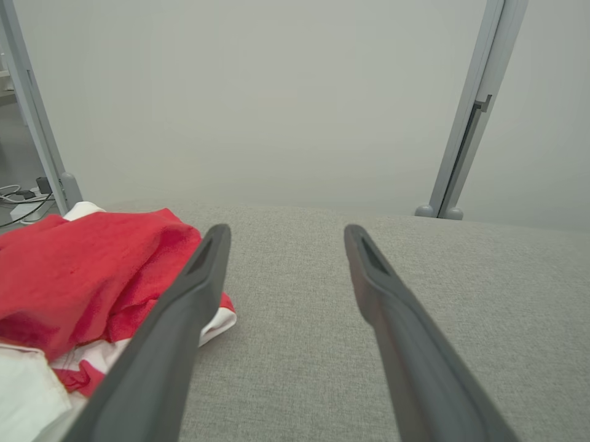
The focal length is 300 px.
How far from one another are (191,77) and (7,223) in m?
0.972

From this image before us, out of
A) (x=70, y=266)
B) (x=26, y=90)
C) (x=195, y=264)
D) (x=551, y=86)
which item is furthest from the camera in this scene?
(x=26, y=90)

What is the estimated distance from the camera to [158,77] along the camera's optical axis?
64.9 cm

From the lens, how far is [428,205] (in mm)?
725

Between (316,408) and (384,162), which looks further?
(384,162)

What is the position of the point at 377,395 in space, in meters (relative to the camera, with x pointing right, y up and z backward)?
(0.058, -0.124, -0.214)

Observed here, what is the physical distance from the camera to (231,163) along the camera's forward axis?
736mm

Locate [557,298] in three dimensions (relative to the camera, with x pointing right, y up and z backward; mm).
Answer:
(265, -78, -295)

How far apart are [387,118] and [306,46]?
0.721ft

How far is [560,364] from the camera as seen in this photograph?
0.233 m

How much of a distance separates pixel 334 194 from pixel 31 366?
0.640 metres

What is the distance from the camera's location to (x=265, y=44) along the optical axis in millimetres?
588

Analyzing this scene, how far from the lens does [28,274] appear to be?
18.7cm

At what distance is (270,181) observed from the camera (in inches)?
29.44

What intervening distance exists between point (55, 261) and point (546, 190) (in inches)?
34.28

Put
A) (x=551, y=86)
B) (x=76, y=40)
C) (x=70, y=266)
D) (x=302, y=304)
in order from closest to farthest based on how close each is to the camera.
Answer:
1. (x=70, y=266)
2. (x=302, y=304)
3. (x=551, y=86)
4. (x=76, y=40)

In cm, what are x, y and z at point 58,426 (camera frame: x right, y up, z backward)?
(-14.1, -12.3, -17.5)

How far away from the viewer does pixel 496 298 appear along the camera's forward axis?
0.292 metres

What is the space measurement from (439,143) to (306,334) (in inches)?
22.07

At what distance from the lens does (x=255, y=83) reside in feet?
2.064

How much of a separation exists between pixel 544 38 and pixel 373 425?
2.280ft

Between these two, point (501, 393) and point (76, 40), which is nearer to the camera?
point (501, 393)

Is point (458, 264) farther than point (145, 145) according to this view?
No
